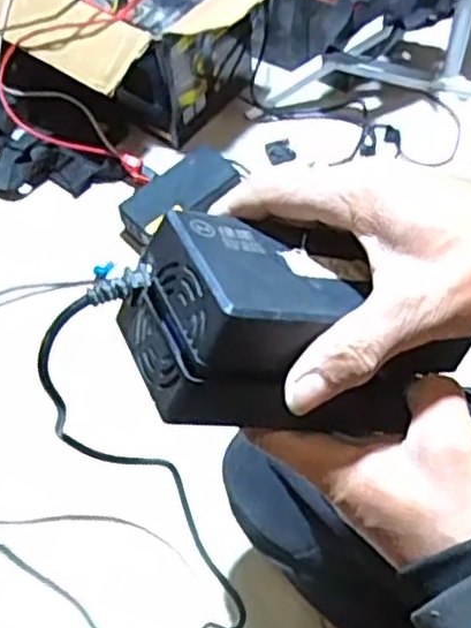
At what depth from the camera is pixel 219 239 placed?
31.9 centimetres

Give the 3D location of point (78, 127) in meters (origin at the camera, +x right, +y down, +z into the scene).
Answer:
(-0.225, -0.268, 1.103)

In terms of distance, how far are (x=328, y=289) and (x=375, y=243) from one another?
28 millimetres

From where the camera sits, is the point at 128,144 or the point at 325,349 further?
the point at 128,144

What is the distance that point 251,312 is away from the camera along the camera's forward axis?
0.938 feet

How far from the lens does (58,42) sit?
1013 millimetres

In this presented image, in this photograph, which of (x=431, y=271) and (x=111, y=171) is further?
(x=111, y=171)

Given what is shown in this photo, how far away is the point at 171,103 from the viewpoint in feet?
3.581

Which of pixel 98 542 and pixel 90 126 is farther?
pixel 90 126

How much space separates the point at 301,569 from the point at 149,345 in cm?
36.3

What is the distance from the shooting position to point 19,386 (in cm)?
94.2

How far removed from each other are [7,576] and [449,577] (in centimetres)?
64.8

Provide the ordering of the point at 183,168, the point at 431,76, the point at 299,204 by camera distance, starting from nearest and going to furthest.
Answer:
the point at 299,204
the point at 183,168
the point at 431,76

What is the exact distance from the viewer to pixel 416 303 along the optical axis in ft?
0.988

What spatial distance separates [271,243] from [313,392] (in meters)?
0.071

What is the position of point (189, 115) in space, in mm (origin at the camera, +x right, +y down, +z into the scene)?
(-67, -289, 1117)

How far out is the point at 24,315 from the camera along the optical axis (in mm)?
1003

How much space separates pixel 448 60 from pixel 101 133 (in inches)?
21.10

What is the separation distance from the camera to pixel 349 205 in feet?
1.043

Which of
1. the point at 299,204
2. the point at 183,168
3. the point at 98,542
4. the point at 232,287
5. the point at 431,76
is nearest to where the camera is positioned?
the point at 232,287

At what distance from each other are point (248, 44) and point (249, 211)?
0.953 meters

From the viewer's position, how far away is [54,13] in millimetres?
1028

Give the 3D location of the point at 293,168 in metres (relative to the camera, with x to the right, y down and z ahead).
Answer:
(0.082, -0.205, 1.081)
